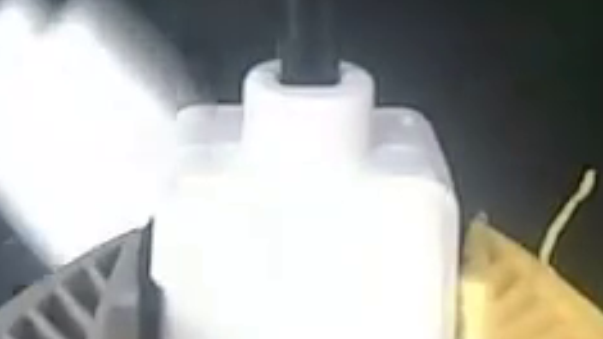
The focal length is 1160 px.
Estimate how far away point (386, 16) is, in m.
0.202
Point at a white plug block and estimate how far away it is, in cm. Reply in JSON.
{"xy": [304, 224], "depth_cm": 12.1}
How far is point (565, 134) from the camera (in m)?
0.211
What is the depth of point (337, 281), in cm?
12.4
